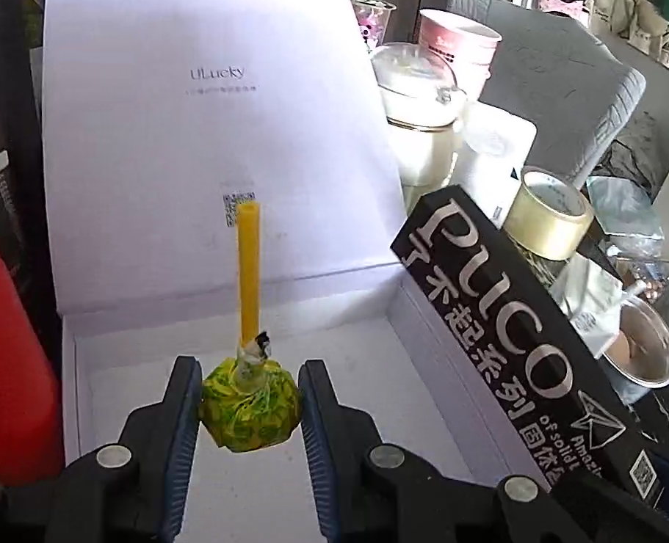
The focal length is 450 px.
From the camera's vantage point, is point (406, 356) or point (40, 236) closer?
point (40, 236)

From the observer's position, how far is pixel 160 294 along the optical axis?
0.774 feet

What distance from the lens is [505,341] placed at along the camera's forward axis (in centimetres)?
12.0

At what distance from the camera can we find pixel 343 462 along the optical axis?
83 millimetres

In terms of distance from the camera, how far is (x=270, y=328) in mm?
288

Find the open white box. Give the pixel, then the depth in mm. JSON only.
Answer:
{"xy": [217, 140], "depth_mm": 253}

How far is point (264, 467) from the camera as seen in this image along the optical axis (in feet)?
0.775

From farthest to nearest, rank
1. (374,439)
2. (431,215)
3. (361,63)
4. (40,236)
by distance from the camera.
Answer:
(361,63) → (40,236) → (431,215) → (374,439)

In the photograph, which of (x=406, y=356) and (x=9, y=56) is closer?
(x=9, y=56)

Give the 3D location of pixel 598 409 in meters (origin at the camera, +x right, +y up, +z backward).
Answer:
(0.074, -0.037, -0.104)

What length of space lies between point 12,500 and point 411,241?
0.413 feet

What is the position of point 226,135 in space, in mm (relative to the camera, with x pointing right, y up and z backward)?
(-63, 82, -255)

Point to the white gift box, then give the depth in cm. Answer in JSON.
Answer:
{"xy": [239, 529], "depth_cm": 20.7}

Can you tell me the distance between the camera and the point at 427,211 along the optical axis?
133mm

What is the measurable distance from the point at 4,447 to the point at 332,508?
15.1cm

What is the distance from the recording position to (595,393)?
0.351ft

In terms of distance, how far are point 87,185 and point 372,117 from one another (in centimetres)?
19.0

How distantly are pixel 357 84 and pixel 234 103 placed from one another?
0.294 ft

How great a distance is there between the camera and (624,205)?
60.04 inches

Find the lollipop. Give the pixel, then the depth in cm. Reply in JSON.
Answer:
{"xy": [248, 404], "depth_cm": 10.7}
